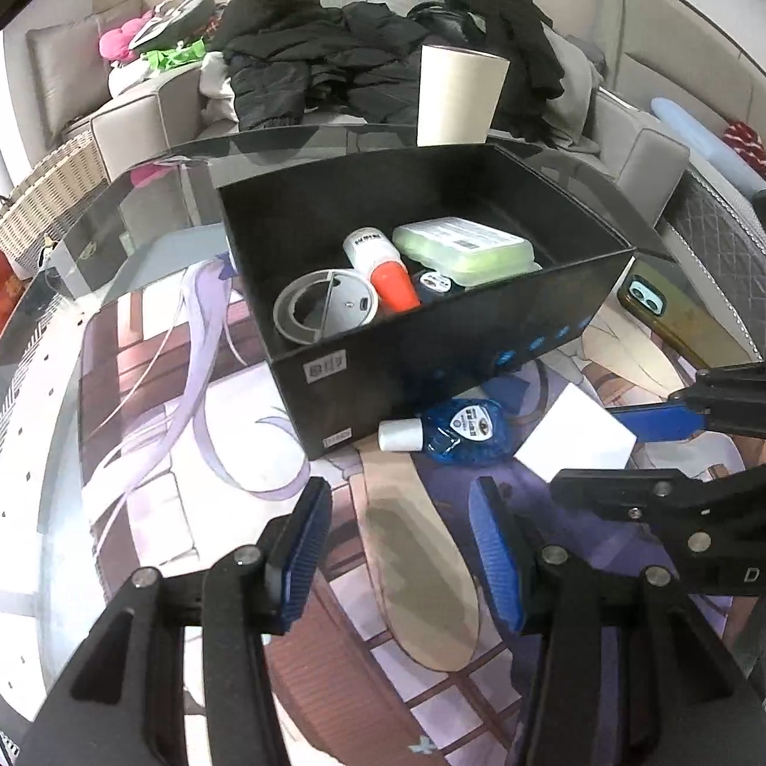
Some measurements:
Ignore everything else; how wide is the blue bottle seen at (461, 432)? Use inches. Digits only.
1.1
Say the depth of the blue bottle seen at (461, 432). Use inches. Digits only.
6.1
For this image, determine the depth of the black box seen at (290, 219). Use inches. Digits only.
6.8
